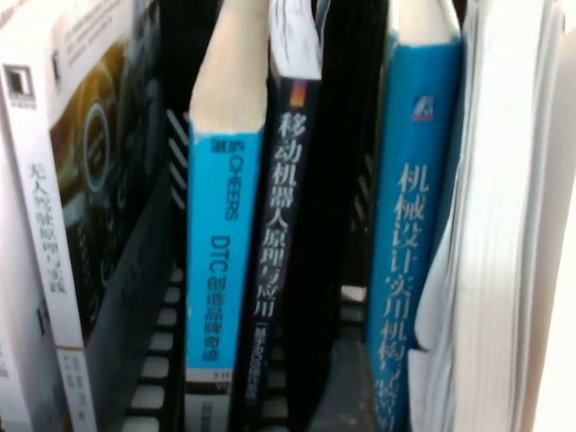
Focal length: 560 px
(1) Tell me the depth offset from the point at (8, 81) to the point at (236, 9). Use cm.
Solution: The offset in depth of the point at (236, 9) relative to the point at (8, 81) is 6.3 centimeters.
